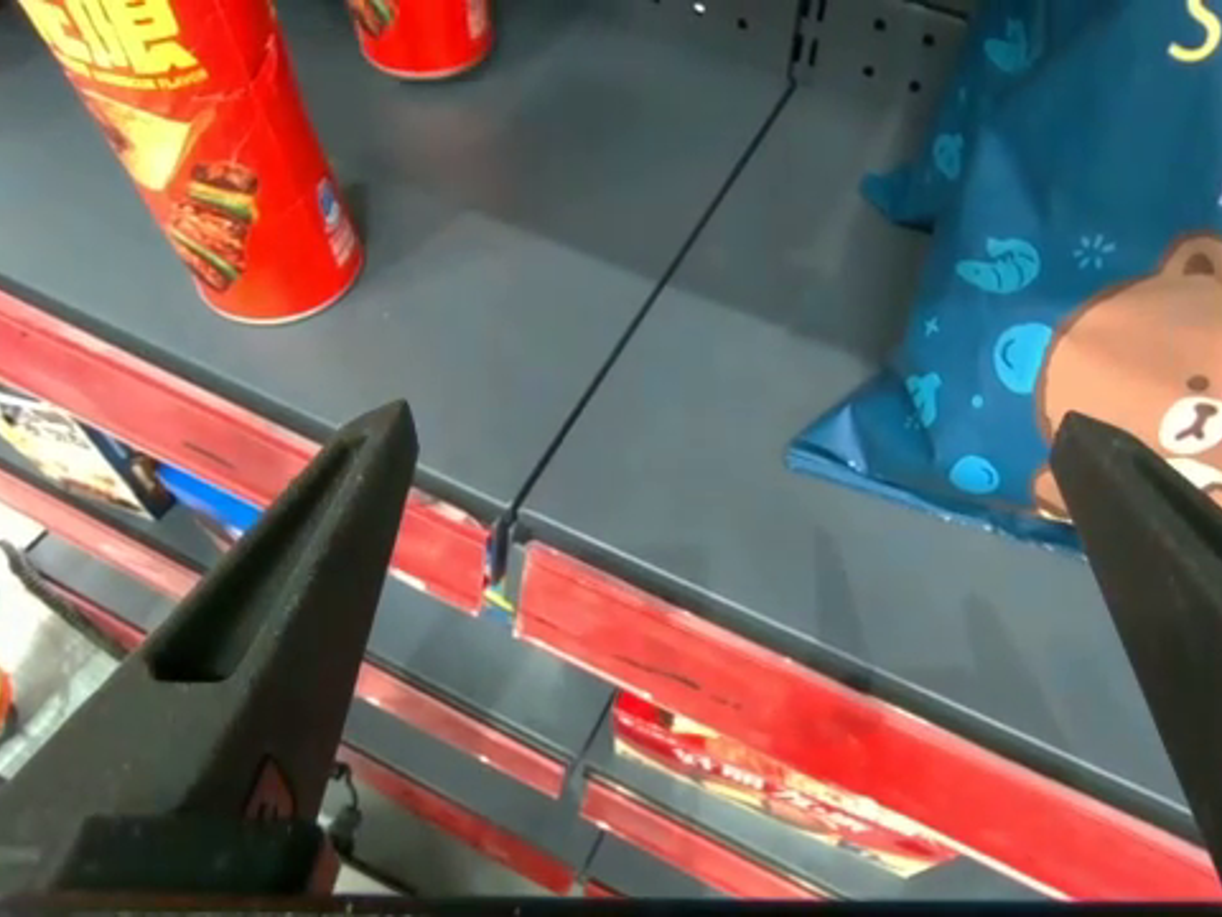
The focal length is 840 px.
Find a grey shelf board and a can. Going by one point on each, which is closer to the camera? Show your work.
Grey shelf board: at (535, 174), depth ≈ 39.0 cm
Can: at (179, 72), depth ≈ 25.4 cm
Comparison: 25.4 < 39.0
Answer: can
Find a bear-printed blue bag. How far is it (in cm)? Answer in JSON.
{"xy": [1213, 266], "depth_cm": 21.9}
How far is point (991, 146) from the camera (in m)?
0.258
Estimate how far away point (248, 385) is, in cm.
32.1
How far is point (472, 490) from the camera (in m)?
0.302
